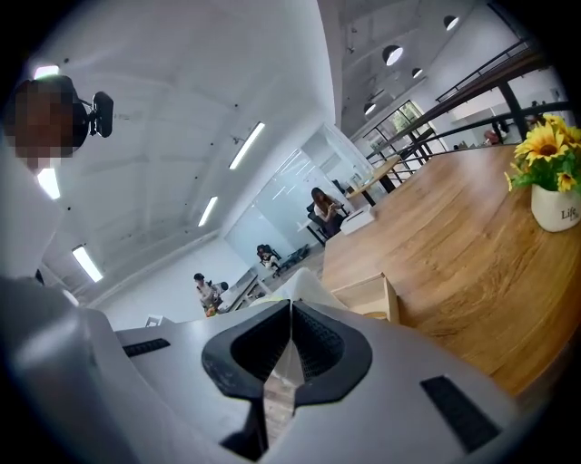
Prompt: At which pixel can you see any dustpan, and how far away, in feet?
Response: I don't see the dustpan anywhere in the frame.

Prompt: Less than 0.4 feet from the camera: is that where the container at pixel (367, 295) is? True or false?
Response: False.

